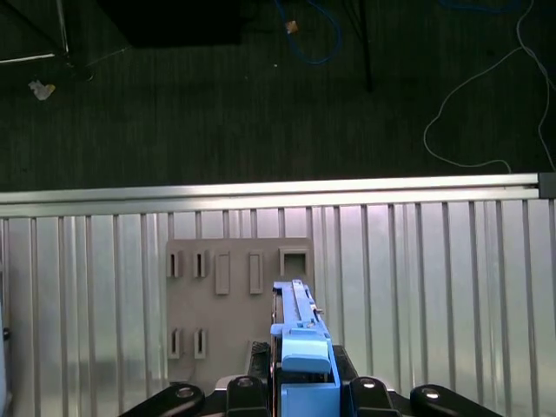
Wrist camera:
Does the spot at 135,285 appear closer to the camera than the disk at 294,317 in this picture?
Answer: nope
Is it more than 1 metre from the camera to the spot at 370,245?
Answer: nope
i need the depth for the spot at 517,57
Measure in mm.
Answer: Maybe 1344 millimetres.
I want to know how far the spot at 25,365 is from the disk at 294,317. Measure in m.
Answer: Best guess: 0.523 metres.
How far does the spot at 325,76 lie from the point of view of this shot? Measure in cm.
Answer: The spot at 325,76 sits about 131.6 centimetres away.
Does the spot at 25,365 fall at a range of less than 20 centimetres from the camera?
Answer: nope
